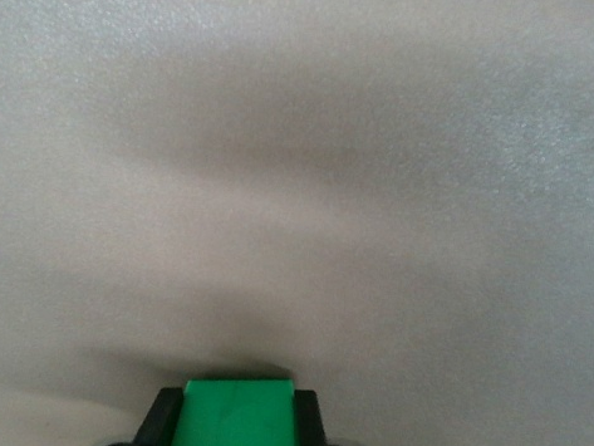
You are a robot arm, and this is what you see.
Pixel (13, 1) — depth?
About 12.5 cm.
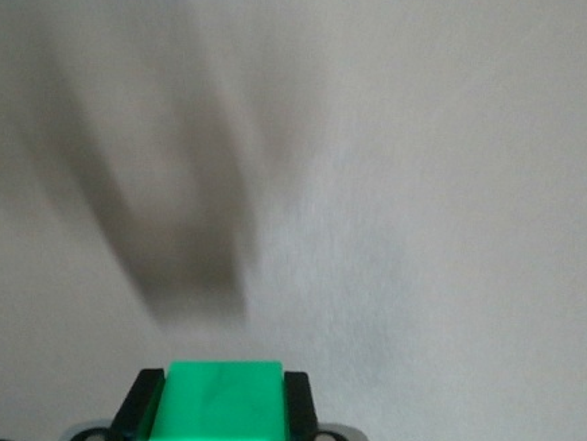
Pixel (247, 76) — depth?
About 17.1 cm.
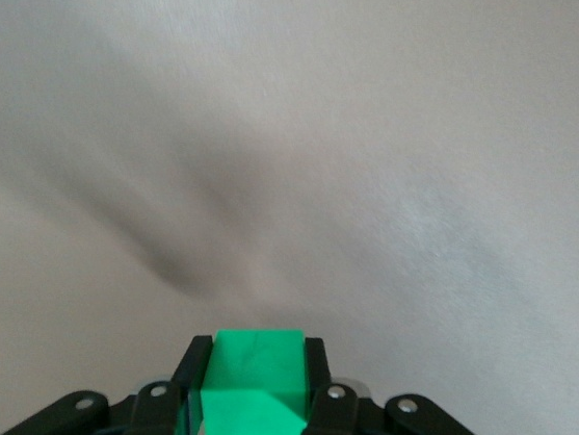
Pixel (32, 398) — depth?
About 23.9 cm.
